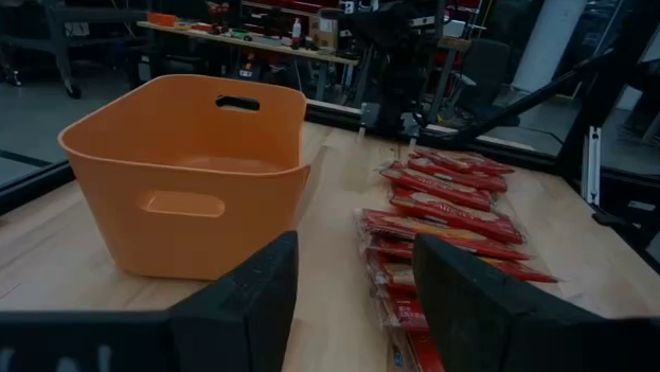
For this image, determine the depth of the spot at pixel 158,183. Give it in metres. 0.236 m
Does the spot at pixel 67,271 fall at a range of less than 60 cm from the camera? yes
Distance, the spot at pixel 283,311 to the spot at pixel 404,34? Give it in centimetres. 49.6 cm
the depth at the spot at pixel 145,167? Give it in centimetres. 22.9 cm
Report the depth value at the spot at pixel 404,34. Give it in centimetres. 49.6 cm
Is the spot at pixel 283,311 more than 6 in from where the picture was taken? no
